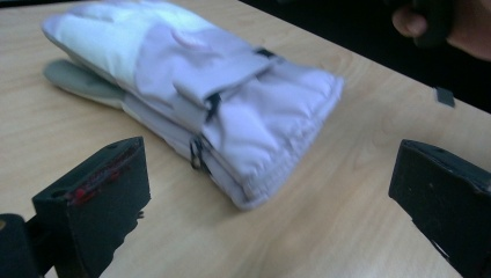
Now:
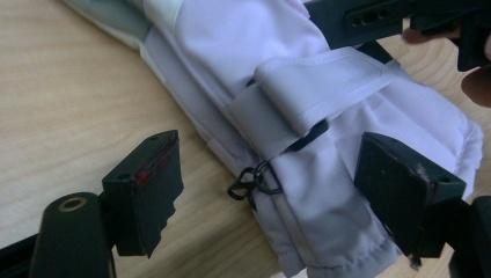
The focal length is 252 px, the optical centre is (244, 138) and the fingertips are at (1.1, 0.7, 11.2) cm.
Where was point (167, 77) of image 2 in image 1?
[141, 115]
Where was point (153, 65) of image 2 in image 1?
[133, 113]
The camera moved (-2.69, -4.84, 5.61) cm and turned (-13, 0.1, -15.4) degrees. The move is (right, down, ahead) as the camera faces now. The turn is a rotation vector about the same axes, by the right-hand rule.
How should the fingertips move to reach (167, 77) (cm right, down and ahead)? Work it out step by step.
Same point in image 1: (141, 115)
Lens distortion: small
With the camera's turn undone = (141, 115) rotated by (13, -0.1, 15.4) degrees = (153, 27)
Shift in y = 27 − 77 = -50 px
Pixels from centre = 27 − 138 = -111 px
Depth = (focal length × move down − pixels from centre × move ahead) ÷ shift = (252 × (-4.84) − (-111) × 5.61) ÷ (-50) = (-1219.68 − (-622.71)) ÷ (-50) = -596.97 ÷ (-50) = 11.9 cm
Right of the camera = (x − centre x) × depth ÷ focal length = (167 − 244) × 11.9 ÷ 252 = -3.6 cm
Down from the camera = (y − centre y) × depth ÷ focal length = (77 − 138) × 11.9 ÷ 252 = -2.9 cm
Offset = (right, down, depth) − fingertips = (-3.6, -2.9, 11.9) − (1.1, 0.7, 11.2) = (-4.7, -3.6, 0.7) cm
Between the fingers? no
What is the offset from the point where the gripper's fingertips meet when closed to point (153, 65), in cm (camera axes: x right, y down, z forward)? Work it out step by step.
Same point in image 1: (133, 113)
Lens distortion: small
With the camera's turn undone = (133, 113) rotated by (13, -0.1, 15.4) degrees = (145, 22)
Shift in y = 22 − 65 = -43 px
Pixels from centre = 22 − 138 = -116 px
Depth = (focal length × move down − pixels from centre × move ahead) ÷ shift = (252 × (-4.84) − (-116) × 5.61) ÷ (-43) = (-1219.68 − (-650.76)) ÷ (-43) = -568.92 ÷ (-43) = 13.2 cm
Right of the camera = (x − centre x) × depth ÷ focal length = (153 − 244) × 13.2 ÷ 252 = -4.8 cm
Down from the camera = (y − centre y) × depth ÷ focal length = (65 − 138) × 13.2 ÷ 252 = -3.8 cm
Offset = (right, down, depth) − fingertips = (-4.8, -3.8, 13.2) − (1.1, 0.7, 11.2) = (-5.9, -4.5, 2.0) cm
Between the fingers? no
